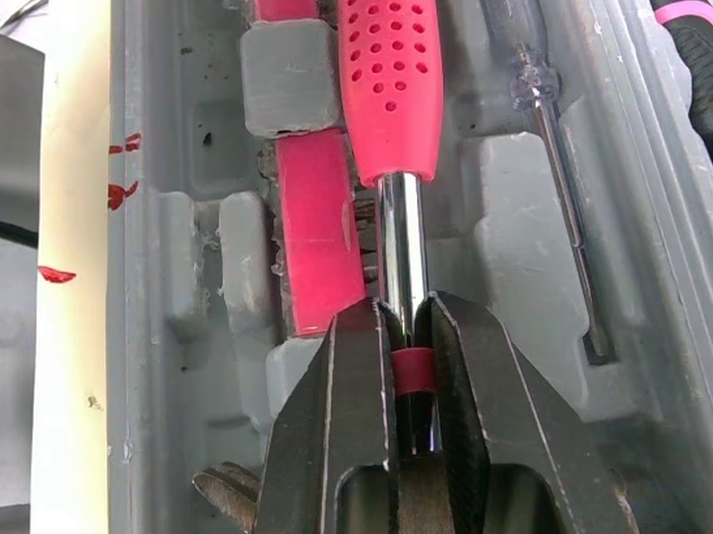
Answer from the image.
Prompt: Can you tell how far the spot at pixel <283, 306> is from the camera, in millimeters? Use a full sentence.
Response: The spot at pixel <283, 306> has a depth from the camera of 111 millimeters.

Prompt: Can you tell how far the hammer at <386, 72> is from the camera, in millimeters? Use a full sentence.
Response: The hammer at <386, 72> has a depth from the camera of 105 millimeters.

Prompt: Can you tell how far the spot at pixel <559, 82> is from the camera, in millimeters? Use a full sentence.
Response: The spot at pixel <559, 82> has a depth from the camera of 125 millimeters.

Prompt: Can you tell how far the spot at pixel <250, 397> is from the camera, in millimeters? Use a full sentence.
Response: The spot at pixel <250, 397> has a depth from the camera of 111 millimeters.

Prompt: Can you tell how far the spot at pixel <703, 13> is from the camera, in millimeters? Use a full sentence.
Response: The spot at pixel <703, 13> has a depth from the camera of 121 millimeters.

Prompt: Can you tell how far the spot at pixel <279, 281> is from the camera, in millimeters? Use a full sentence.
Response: The spot at pixel <279, 281> has a depth from the camera of 114 millimeters.

